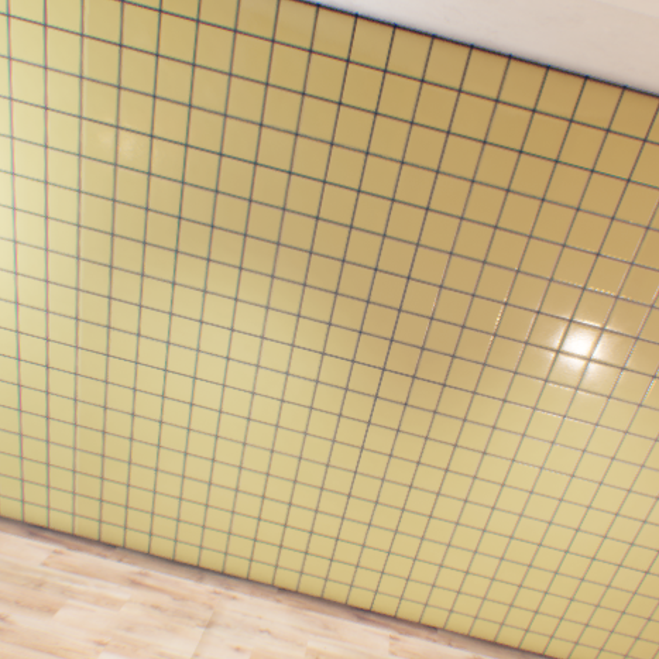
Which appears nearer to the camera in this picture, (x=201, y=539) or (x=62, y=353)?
(x=62, y=353)

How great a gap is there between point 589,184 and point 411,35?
1.39 meters

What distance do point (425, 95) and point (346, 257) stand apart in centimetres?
109

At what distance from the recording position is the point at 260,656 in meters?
3.39

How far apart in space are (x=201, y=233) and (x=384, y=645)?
3619 mm

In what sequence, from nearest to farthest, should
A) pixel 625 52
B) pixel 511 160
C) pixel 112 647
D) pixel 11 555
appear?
pixel 625 52, pixel 511 160, pixel 112 647, pixel 11 555

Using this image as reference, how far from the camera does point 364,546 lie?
3.76 meters

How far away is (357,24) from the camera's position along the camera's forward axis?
279 centimetres

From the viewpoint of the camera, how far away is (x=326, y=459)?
11.8 feet

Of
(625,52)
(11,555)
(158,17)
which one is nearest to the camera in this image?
(625,52)

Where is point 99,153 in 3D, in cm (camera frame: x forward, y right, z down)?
(327, -150, -115)

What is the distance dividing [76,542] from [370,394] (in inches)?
119

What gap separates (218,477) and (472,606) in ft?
8.22

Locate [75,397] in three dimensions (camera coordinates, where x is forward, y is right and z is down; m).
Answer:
(3.84, -2.01, 0.57)

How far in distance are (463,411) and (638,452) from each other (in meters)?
1.36

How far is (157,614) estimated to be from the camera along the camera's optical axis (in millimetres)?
3615

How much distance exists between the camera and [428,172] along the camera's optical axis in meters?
2.91

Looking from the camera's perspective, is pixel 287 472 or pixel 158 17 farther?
pixel 287 472

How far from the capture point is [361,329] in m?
3.26

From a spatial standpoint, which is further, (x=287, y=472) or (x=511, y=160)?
(x=287, y=472)

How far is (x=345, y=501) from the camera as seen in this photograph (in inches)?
145

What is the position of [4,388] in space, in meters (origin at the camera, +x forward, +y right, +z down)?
(3.93, -2.60, 0.50)

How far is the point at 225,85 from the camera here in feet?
9.89
